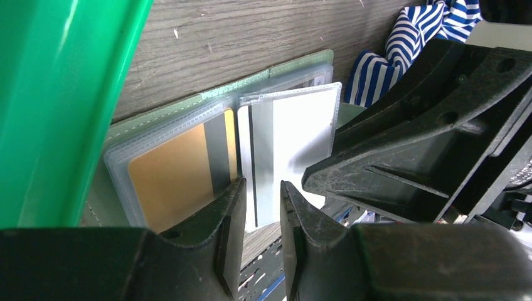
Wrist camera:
The blue-and-white striped cloth at (446, 19) is at a depth of 27 cm.
